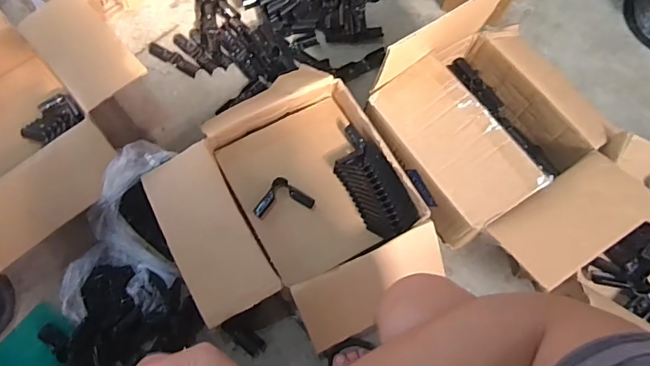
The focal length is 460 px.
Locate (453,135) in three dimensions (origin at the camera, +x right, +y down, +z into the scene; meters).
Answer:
(0.216, -0.080, 0.817)

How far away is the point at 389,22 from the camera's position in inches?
42.72

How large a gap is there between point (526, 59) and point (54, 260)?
99.5cm

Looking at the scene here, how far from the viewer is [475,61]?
3.248ft

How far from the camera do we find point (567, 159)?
0.932 meters

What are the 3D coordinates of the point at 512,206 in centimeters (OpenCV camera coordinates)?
(30.2, 4.0, 78.6)

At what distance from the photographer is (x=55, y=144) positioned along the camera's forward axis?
0.737 metres

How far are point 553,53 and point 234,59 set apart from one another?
713 mm

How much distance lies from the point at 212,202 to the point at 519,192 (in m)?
0.505

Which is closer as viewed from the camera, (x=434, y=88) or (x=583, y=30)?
(x=434, y=88)

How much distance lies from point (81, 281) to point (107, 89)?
1.177 ft

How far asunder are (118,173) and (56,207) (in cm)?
11.7

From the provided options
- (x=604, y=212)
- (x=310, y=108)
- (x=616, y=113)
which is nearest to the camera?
(x=604, y=212)

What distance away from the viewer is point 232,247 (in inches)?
29.42

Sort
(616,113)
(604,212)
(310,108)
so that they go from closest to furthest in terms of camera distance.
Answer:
(604,212), (310,108), (616,113)

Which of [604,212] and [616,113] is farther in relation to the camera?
[616,113]

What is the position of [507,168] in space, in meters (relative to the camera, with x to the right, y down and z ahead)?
(0.298, -0.023, 0.796)

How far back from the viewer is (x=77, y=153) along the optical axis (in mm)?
766

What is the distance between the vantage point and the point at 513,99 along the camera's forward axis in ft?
3.152

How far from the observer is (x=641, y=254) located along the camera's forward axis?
833 millimetres

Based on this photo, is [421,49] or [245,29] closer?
[421,49]

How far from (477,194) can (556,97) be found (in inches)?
11.02

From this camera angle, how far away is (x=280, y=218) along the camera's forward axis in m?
0.823
